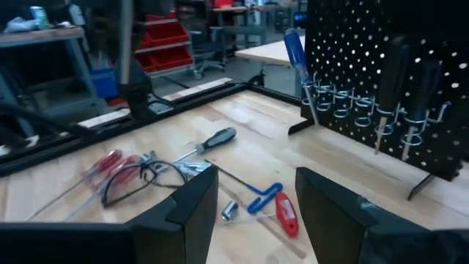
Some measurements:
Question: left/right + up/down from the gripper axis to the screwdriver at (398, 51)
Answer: Go 20.6cm to the right and 4.8cm up.

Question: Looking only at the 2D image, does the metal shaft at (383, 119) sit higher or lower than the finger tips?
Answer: In the 2D image, the metal shaft at (383, 119) appears higher than the finger tips.

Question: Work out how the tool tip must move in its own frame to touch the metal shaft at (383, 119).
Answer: You'd move 21.9cm to the right, 5.3cm down and 25.4cm forward.

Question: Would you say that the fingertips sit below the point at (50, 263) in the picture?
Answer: No.

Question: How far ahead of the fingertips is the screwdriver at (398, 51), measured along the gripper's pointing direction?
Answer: 23.7cm along the approach axis.

